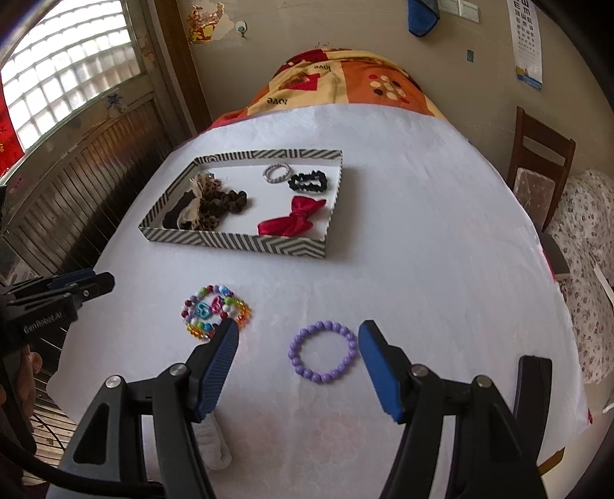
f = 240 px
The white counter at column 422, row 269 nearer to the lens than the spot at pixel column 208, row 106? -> Yes.
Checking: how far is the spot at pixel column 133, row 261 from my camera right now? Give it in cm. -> About 34.7cm.
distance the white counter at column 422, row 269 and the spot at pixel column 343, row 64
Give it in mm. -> About 691mm.
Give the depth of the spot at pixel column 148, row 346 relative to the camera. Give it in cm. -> About 25.1cm.
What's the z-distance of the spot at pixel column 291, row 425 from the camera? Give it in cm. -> About 18.8cm.
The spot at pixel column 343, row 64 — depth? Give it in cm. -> About 53.9cm.
